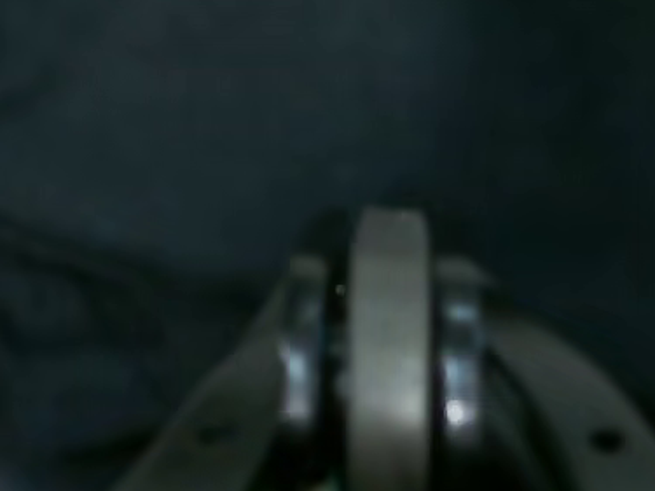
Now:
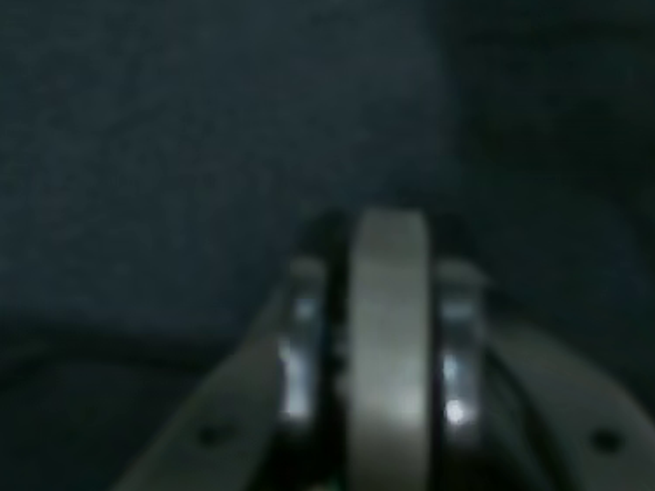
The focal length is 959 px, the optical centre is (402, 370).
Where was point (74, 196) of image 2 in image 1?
[280, 160]
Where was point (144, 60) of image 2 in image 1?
[371, 25]
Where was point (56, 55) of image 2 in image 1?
[277, 9]
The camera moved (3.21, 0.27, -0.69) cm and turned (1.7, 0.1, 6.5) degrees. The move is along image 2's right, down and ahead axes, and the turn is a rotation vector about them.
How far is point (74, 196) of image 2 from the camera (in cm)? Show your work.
In image 1: (280, 160)
Lens distortion: small
With the camera's turn undone = (280, 160) rotated by (-1.7, -0.1, -6.5) degrees = (258, 205)
Shift in x = 258 - 74 = 184 px
Pixels from centre = 258 - 402 = -144 px
Depth = (focal length × move right - pixels from centre × move ahead) / shift = (959 × 3.21 - (-144) × (-0.69)) / 184 = (3078.39 - 99.36) / 184 = 2979.03 / 184 = 16.2 cm
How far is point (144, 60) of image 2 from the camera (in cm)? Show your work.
In image 1: (371, 25)
Lens distortion: small
With the camera's turn undone = (371, 25) rotated by (-1.7, -0.1, -6.5) degrees = (333, 62)
Shift in x = 333 - 144 = 189 px
Pixels from centre = 333 - 402 = -69 px
Depth = (focal length × move right - pixels from centre × move ahead) / shift = (959 × 3.21 - (-69) × (-0.69)) / 189 = (3078.39 - 47.61) / 189 = 3030.78 / 189 = 16.0 cm
